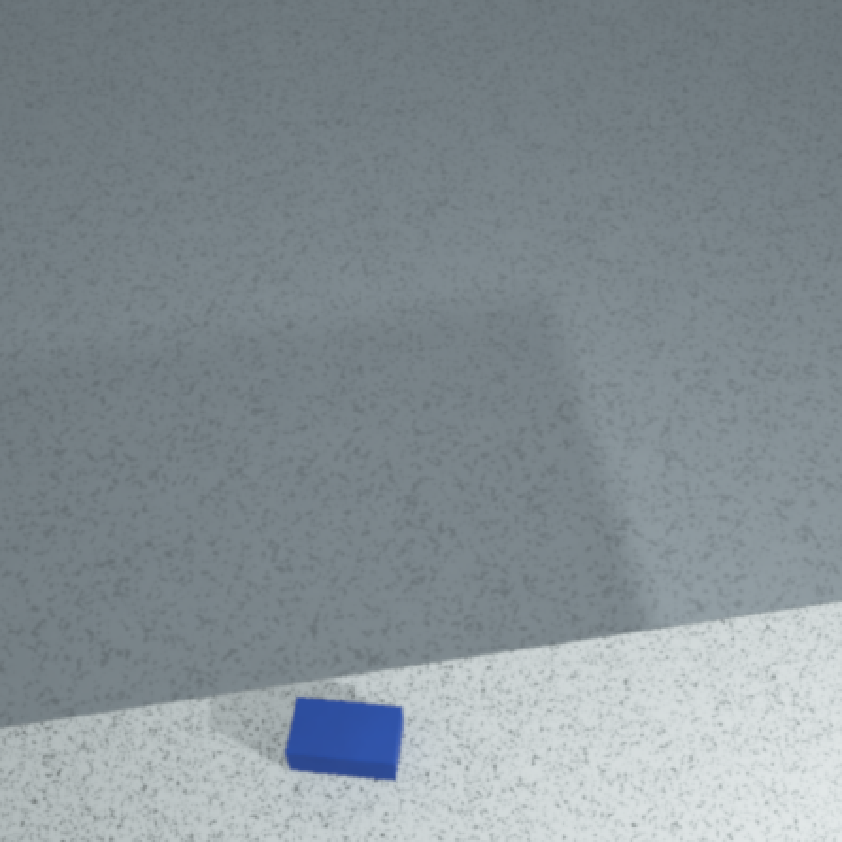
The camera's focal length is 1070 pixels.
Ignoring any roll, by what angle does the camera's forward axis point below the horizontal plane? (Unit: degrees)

around 50 deg

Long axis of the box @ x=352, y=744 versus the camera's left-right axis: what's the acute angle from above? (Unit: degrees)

around 7 deg

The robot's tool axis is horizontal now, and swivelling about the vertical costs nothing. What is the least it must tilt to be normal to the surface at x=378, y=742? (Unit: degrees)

around 90 deg

